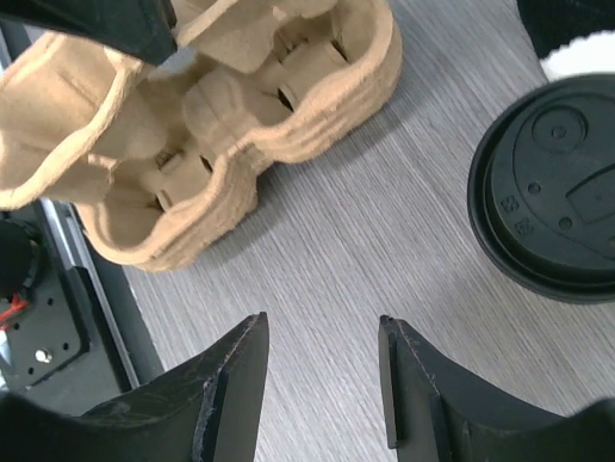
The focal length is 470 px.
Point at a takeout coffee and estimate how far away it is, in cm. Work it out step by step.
Pixel: (600, 185)
Edges: (590, 77), (590, 302)
Apparent size = 302 - 77 = 225 px
True size ≈ 8.2 cm
Distance from the camera = focal length * true size / apparent size = 470 * 8.2 / 225 = 17.1 cm
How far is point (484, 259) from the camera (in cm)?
27.2
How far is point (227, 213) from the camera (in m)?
0.273
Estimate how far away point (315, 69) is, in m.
0.281
